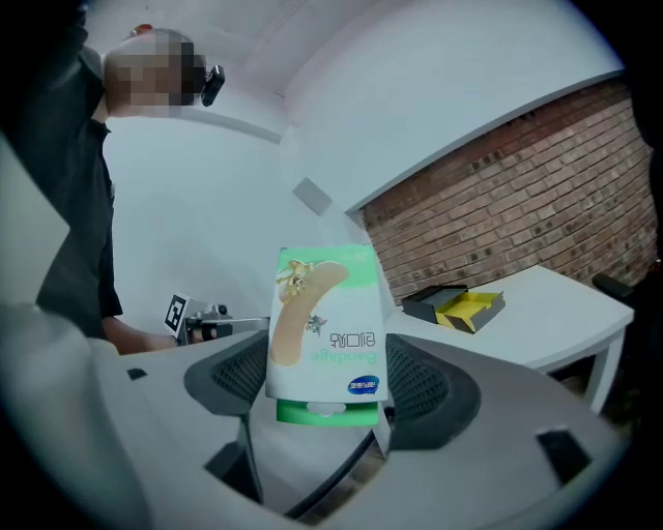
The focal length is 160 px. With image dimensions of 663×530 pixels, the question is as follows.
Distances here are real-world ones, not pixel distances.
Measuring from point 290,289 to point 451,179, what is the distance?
3.157 ft

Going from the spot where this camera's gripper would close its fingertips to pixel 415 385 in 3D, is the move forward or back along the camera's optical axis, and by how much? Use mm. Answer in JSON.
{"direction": "back", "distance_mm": 52}

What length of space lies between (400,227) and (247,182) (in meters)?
0.89

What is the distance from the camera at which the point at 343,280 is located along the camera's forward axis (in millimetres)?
97

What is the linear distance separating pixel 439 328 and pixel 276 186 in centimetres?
104.3

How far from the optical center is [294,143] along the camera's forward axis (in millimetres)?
906

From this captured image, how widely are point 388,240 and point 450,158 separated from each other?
58.4cm

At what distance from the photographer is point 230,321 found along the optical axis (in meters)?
0.18

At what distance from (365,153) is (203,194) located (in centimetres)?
85.7

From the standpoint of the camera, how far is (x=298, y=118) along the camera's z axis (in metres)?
1.07

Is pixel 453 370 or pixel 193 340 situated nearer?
pixel 453 370

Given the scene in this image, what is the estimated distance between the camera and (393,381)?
72mm

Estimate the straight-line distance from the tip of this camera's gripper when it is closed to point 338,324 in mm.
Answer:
29

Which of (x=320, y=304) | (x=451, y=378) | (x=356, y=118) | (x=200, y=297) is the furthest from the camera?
(x=356, y=118)

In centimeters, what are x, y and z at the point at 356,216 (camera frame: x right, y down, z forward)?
(17.9, -29.1, 99.5)

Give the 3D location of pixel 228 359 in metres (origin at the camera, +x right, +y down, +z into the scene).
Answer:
(-0.042, 0.041, 0.051)

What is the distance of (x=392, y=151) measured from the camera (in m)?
0.68

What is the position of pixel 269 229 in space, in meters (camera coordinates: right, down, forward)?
(-0.288, -0.153, 0.716)

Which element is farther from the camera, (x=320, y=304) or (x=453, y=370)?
(x=320, y=304)

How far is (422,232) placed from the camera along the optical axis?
30.88 inches

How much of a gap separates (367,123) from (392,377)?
3.664 feet

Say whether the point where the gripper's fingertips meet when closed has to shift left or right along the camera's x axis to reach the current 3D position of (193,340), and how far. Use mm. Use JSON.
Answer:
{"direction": "left", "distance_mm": 186}

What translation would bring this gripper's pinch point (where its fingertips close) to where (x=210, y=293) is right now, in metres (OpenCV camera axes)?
(-0.405, 0.060, 0.353)

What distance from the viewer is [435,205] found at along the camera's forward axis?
28.18 inches

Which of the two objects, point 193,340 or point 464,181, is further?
point 464,181

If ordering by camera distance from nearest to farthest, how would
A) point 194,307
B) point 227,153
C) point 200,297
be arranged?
1. point 194,307
2. point 200,297
3. point 227,153

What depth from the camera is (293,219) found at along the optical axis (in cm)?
83.7
